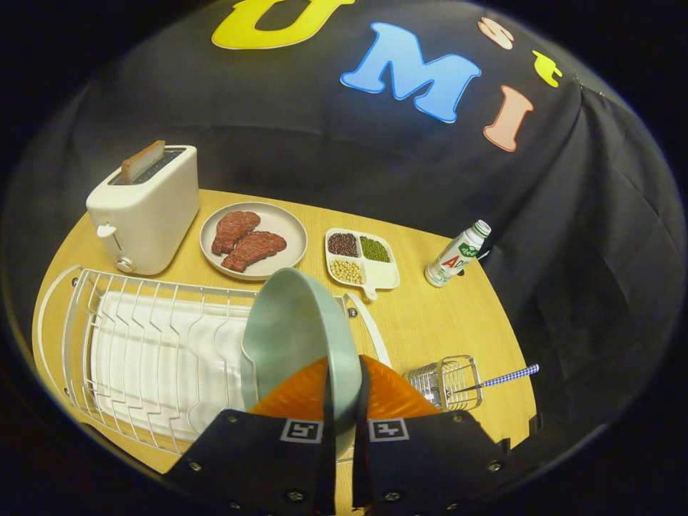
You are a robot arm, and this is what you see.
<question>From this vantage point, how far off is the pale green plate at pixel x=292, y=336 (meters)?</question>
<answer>Around 0.201 m</answer>
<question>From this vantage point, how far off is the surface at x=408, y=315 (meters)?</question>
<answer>Around 0.411 m</answer>
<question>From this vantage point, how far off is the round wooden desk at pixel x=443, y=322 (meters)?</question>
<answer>Around 0.426 m</answer>
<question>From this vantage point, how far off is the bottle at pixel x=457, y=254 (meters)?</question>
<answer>Around 0.433 m</answer>
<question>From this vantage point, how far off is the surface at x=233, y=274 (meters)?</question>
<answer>Around 0.341 m</answer>
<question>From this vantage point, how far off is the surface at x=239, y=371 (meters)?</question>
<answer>Around 0.242 m</answer>
